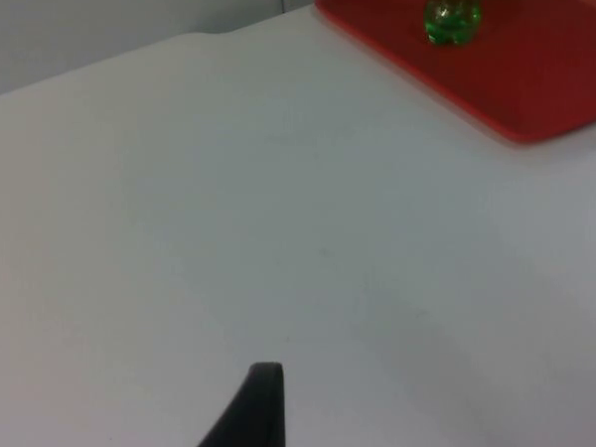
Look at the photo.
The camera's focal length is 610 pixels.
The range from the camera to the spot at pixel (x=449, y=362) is 43 centimeters.
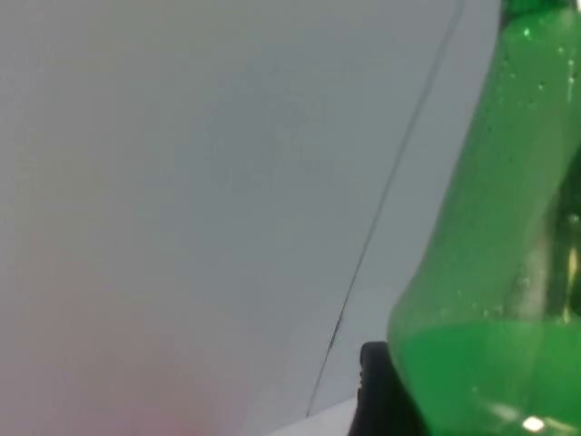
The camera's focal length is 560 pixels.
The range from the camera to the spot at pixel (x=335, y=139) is 46 centimeters.
